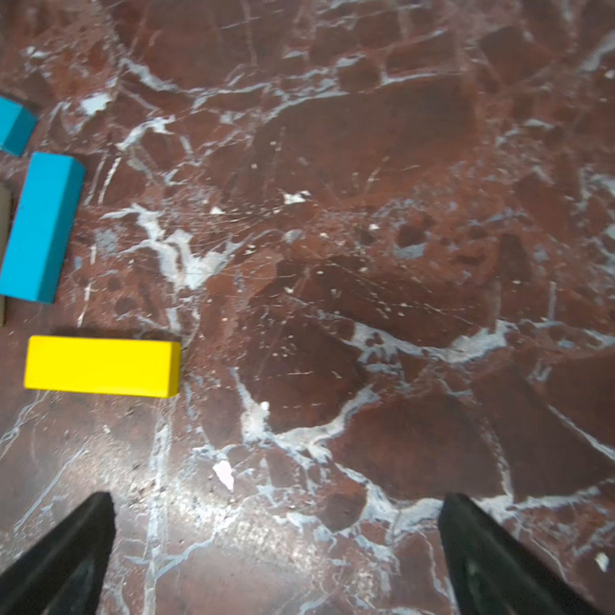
Operator: Is the short yellow block at [68, 364] inside 10 inches of the manipulator's finger tips?
Robot: Yes.
